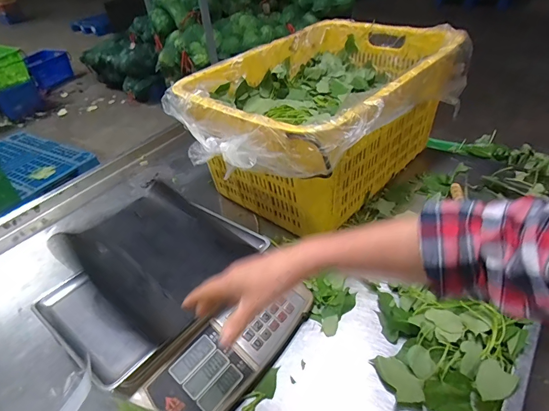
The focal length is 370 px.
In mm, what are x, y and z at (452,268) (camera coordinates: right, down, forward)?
(160, 57, 333)

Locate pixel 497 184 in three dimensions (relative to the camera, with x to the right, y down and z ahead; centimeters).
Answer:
(52.4, -5.0, 87.1)

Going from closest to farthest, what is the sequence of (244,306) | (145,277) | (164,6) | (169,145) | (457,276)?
(457,276), (244,306), (145,277), (169,145), (164,6)

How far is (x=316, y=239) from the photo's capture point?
38.0 cm

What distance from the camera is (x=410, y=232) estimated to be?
360 millimetres

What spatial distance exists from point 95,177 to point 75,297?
0.527m

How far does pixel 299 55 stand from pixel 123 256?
704 millimetres

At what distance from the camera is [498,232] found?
1.033ft

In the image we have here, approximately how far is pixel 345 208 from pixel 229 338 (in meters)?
0.475

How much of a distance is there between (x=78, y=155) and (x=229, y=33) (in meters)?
1.262

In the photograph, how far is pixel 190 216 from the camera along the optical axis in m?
0.723

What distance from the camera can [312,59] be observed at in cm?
105.7

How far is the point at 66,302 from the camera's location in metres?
0.609

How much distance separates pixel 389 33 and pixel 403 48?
0.055 metres

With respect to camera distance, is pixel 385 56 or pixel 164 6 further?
pixel 164 6

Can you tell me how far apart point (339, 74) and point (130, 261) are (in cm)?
76.7

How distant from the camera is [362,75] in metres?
1.045

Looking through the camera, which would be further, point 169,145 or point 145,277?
point 169,145

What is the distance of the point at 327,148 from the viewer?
58.0 cm

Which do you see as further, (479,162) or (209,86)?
(479,162)

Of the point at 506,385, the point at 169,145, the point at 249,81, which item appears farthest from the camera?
the point at 169,145

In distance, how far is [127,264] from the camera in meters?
0.647

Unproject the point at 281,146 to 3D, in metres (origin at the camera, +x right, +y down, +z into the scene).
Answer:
(0.012, -0.096, 0.609)
